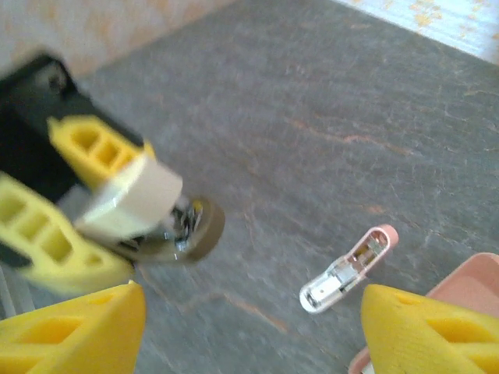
The horizontal offset in the image from the tool tip to the pink tray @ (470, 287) is 21.1 cm right.
The forward offset of the pink tray from the gripper's fingertips along the approach axis is 15.1 cm.
